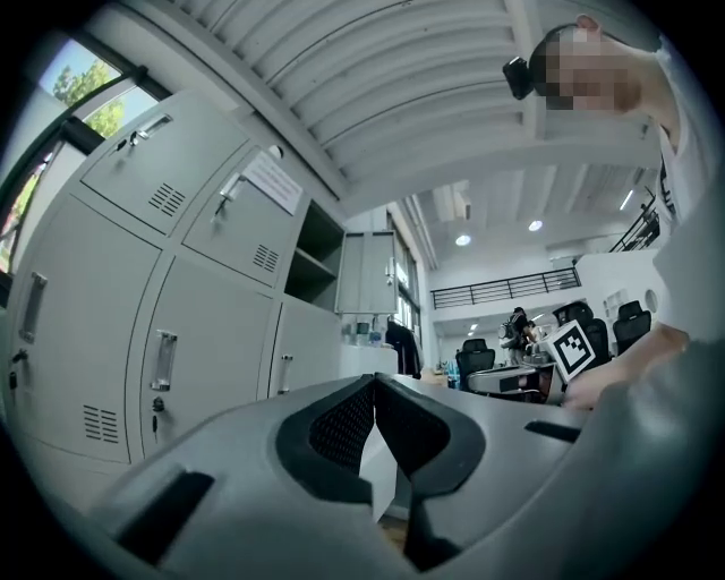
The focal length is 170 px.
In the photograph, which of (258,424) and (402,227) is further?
(402,227)

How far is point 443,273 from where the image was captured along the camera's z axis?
6058 mm

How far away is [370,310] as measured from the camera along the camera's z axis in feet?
2.198

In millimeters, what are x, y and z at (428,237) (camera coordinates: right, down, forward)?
(2041, -1716, 5172)

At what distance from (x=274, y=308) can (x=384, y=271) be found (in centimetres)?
46.3

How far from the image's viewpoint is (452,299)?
18.720 feet

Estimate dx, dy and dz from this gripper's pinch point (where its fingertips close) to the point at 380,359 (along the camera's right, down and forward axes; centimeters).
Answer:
(6.7, 29.4, 71.2)

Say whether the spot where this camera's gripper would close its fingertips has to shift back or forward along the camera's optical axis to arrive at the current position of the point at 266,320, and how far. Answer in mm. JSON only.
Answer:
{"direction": "forward", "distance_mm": 304}

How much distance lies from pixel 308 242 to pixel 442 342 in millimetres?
6360

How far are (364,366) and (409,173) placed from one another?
1.523 m

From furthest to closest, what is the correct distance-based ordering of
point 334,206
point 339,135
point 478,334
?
point 478,334 → point 334,206 → point 339,135

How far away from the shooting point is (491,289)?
17.053 feet

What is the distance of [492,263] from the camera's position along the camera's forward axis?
526.1cm

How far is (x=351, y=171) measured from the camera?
152.7 cm

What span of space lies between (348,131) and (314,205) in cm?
110.5

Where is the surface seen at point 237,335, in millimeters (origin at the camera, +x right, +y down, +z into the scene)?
(-296, 105, 337)

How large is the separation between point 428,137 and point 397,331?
214.7 cm

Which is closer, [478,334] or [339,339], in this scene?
[339,339]

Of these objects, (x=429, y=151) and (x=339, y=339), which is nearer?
(x=339, y=339)

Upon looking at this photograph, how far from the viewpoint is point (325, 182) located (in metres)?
1.463

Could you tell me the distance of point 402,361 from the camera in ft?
6.537

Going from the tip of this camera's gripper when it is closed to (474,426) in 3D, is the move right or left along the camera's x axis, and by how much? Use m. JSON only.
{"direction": "right", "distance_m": 0.033}

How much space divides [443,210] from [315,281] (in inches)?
183.15

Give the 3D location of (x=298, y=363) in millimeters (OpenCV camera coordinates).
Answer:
(-200, 218, 473)

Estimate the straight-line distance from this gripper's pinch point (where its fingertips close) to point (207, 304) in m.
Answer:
0.389

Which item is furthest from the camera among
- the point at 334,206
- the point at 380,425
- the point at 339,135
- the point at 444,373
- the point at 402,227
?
the point at 402,227

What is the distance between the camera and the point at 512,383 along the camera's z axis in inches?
7.04
